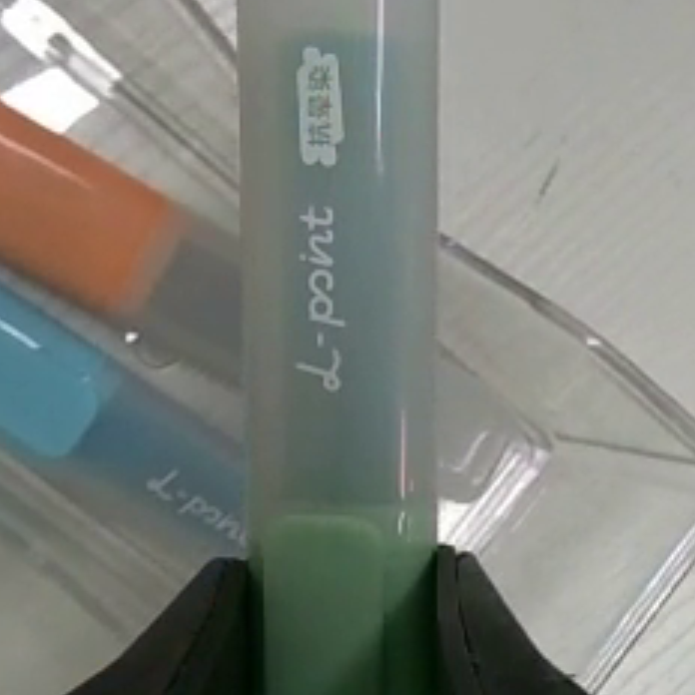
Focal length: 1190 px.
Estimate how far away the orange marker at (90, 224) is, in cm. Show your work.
Actual size ≈ 2.3 cm
Endpoints: (54, 288), (121, 172)
Apparent size = √((121 - 54)² + (288 - 172)²) = 134 px
Depth = focal length · actual size / apparent size = 1190 · 2.3 / 134 = 20.4 cm
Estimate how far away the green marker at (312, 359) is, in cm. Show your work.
Actual size ≈ 2.1 cm
Endpoints: (247, 359), (432, 359)
Apparent size = 432 - 247 = 185 px
Depth = focal length · actual size / apparent size = 1190 · 2.1 / 185 = 13.5 cm
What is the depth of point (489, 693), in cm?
9.7
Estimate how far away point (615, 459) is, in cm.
24.7
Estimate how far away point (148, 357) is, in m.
0.22
